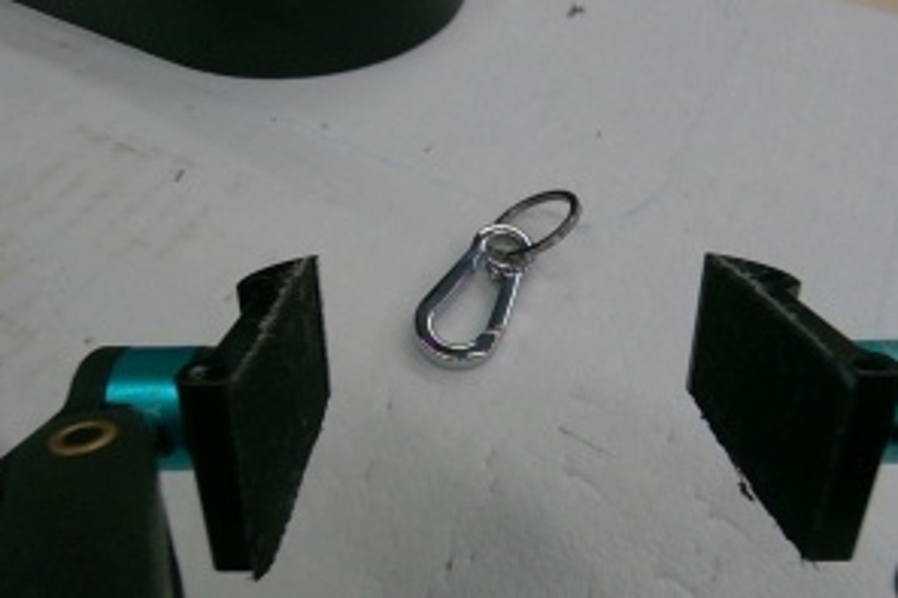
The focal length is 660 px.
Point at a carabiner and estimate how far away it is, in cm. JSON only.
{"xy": [459, 356], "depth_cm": 16.7}
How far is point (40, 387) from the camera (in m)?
0.16
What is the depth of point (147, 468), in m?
0.07
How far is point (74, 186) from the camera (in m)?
0.21
